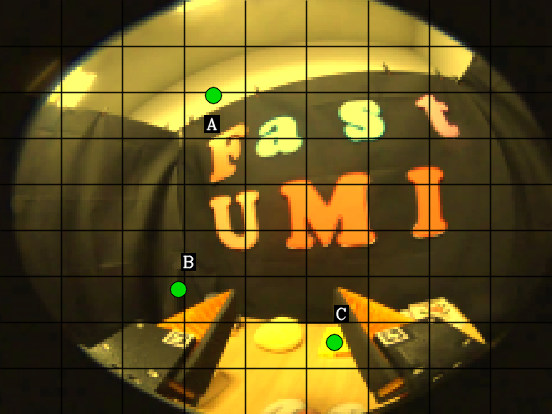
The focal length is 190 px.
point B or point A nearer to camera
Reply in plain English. In the comparison between point B and point A, the closer to the camera is point B.
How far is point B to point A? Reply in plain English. Going straight from point B to point A covers 157.7 cm.
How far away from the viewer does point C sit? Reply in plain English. The range from the camera to point C is 41.8 cm.
